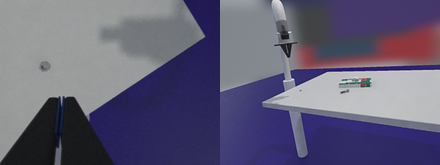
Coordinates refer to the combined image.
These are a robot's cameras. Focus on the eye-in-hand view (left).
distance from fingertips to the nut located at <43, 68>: 239 millimeters
